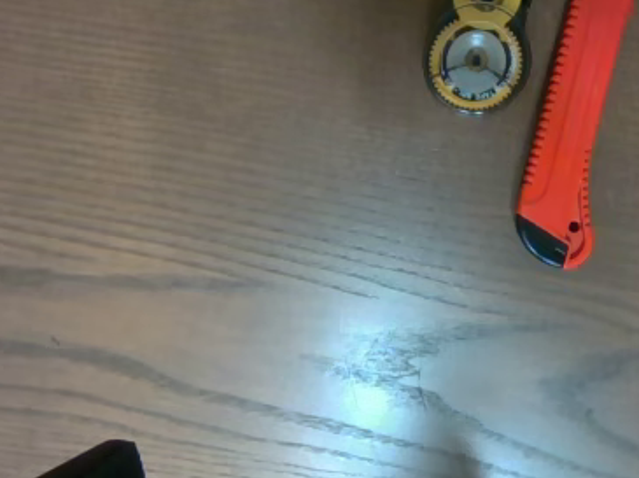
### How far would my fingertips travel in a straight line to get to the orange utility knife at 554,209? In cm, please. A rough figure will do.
about 19cm

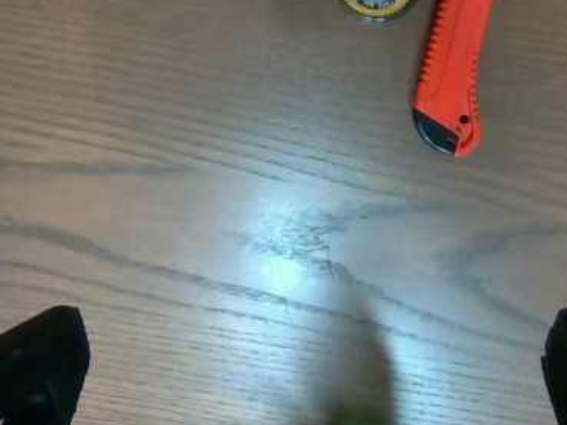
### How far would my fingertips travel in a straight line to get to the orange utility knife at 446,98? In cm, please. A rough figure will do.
about 19cm

